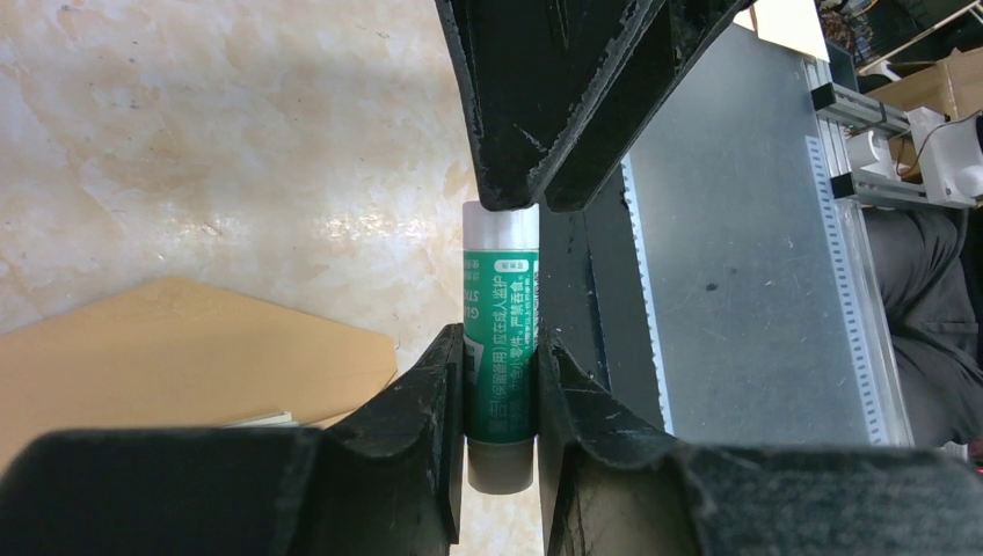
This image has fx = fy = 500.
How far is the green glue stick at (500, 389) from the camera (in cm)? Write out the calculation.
Actual span ≈ 7.0 cm
Edges: (500, 212), (500, 494)
Span in the image = 494 − 212 = 282 px
Depth = focal length × actual span ÷ span in the image = 500 × 7.0 ÷ 282 = 12.4 cm
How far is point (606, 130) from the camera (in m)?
0.15
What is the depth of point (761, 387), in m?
0.48
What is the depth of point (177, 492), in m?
0.03
